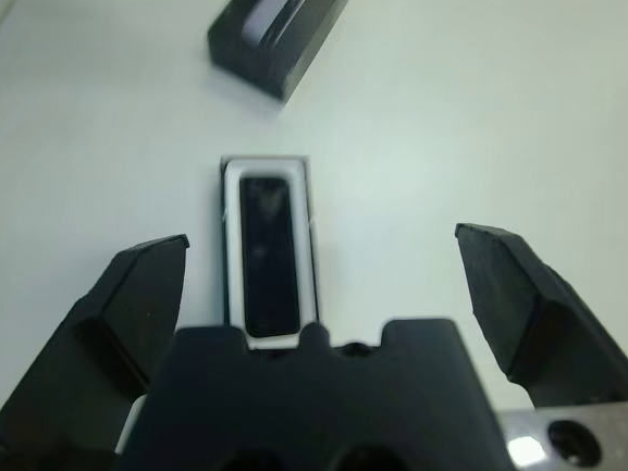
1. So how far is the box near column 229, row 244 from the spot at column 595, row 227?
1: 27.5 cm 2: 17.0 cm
1
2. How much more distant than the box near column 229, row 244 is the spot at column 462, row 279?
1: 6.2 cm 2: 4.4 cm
2
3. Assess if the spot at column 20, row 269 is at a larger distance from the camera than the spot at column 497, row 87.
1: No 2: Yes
1
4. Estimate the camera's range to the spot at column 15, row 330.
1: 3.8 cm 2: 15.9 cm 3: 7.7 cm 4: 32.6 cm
2
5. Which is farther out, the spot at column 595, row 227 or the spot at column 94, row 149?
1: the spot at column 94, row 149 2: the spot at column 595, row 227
2
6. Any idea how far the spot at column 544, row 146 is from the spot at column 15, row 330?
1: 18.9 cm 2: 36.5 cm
2
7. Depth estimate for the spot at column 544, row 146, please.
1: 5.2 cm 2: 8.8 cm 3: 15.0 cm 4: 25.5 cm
4
